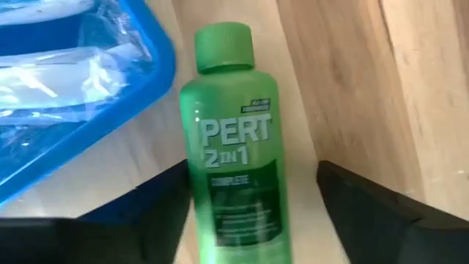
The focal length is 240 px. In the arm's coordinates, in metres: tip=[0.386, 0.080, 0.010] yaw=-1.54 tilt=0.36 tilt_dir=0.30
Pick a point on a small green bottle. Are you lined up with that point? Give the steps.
Small green bottle: pixel (234, 161)
Going straight down, the gripper lands at: (257, 175)
Offset right in the picture ≈ -0.008 m
Offset up in the picture ≈ 0.009 m
Picture right, in the arm's axes = (cos(yaw), sin(yaw)) = (cos(-1.54), sin(-1.54)) = (0.031, -1.000)
Picture up, in the arm's axes = (-sin(yaw), cos(yaw)) = (1.000, 0.031)
Move = offset right × picture right + offset up × picture up = -0.008 × (0.031, -1.000) + 0.009 × (1.000, 0.031) = (0.009, 0.008) m
Goal = tip + move = (0.386, 0.080) + (0.009, 0.008) = (0.395, 0.088) m
Length of the move = √(0.009² + 0.008²) = 0.012 m
Lined up (within 0.02 m)? 0.012 < 0.02, so yes
